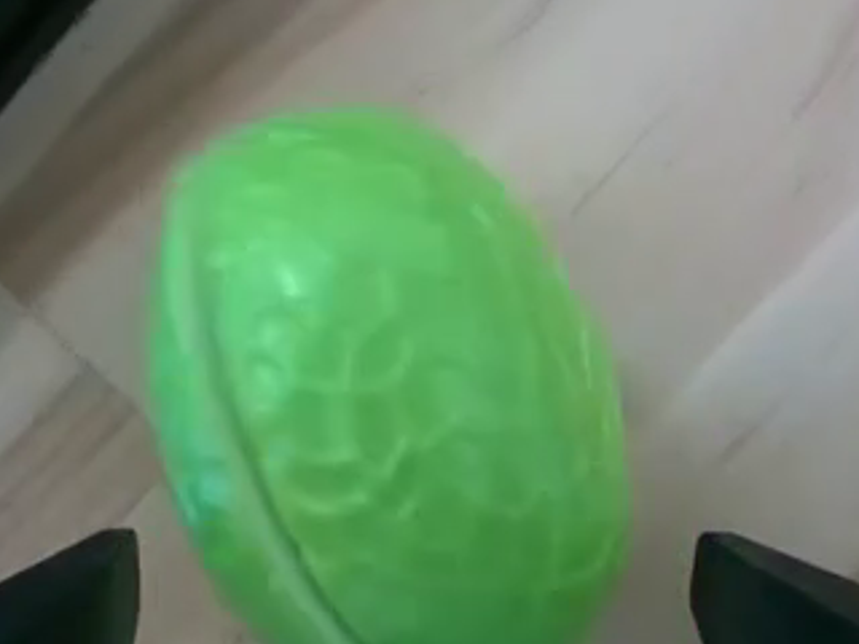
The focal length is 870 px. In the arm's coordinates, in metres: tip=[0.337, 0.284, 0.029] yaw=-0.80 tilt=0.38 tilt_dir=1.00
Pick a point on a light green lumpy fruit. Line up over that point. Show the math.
Light green lumpy fruit: at (382, 393)
Spot straight below the gripper: (420, 568)
Gap right in the picture ≈ -0.004 m
Gap up in the picture ≈ 0.020 m
Picture right, in the arm's axes = (cos(yaw), sin(yaw)) = (cos(-0.80), sin(-0.80)) = (0.697, -0.717)
Picture up, in the arm's axes = (-sin(yaw), cos(yaw)) = (0.717, 0.697)
Move = gap right · picture right + gap up · picture up = -0.004 · (0.697, -0.717) + 0.020 · (0.717, 0.697) = (0.012, 0.017) m
Goal = tip + move = (0.337, 0.284) + (0.012, 0.017) = (0.349, 0.301) m
Distance to move = √(0.012² + 0.017²) = 0.021 m
Lined up before the move (within 0.02 m)? 0.021 ≥ 0.02, so no
